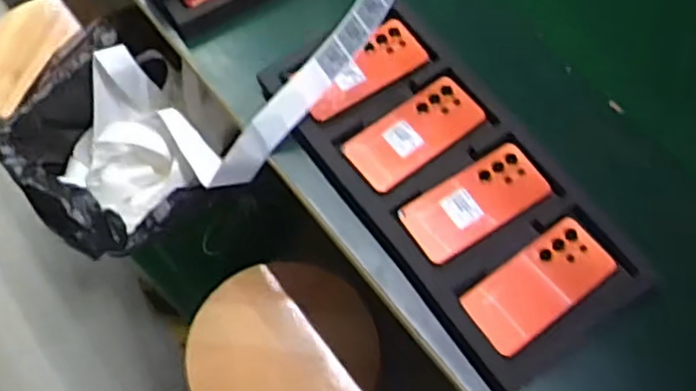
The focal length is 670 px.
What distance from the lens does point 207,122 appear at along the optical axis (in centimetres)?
111.8

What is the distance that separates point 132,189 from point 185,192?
0.18 meters

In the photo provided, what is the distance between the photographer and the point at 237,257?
1.20 m

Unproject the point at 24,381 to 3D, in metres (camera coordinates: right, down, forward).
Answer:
(-0.687, 0.395, 1.408)

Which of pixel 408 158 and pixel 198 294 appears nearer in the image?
pixel 408 158

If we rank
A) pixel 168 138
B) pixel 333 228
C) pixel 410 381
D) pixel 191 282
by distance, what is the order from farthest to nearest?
pixel 191 282 > pixel 168 138 > pixel 410 381 > pixel 333 228

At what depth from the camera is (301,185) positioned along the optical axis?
2.694 ft

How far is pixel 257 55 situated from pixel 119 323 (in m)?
0.81

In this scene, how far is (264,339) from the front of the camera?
997 millimetres

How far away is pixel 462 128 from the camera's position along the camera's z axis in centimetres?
82.0

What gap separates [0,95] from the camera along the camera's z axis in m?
1.22

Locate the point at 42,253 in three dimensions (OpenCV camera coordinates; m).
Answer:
(-0.701, 0.134, 1.531)

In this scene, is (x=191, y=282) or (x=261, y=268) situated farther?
(x=191, y=282)

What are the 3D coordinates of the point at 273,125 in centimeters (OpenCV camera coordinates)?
(-9.0, -8.5, 81.8)

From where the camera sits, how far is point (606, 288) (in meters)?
0.78

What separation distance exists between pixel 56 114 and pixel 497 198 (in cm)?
71.9

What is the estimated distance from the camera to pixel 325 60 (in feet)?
2.60

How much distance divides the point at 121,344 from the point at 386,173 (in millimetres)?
916

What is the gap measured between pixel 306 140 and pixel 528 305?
324mm

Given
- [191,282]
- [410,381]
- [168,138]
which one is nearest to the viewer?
[410,381]

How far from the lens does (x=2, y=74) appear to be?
1240 millimetres

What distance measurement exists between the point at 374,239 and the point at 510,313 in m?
0.17

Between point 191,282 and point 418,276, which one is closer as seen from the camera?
point 418,276
